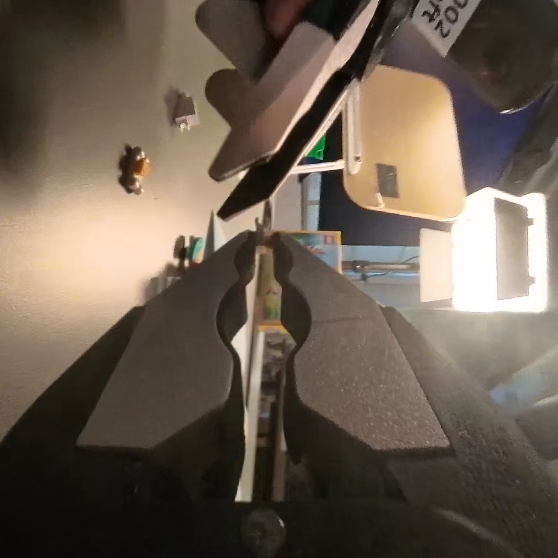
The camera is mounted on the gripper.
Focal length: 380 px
distance from camera to the surface at (522, 348), in cm? Its depth is about 411.4 centimetres.
Tell me the distance from the viewpoint to the surface at (270, 397). [cm] I'd estimate 483.4 centimetres.
Please report the distance between the lens and the surface at (359, 427). [cm] Approximately 6.9 centimetres.
Who's farther from the camera here, the surface at (72, 219) or the surface at (504, 257)? It's the surface at (504, 257).
Estimate the camera's range to the surface at (533, 240). [cm] It's 67.1 centimetres away.
Depth to the surface at (105, 199), please. [cm] I'd say 14.9 centimetres.
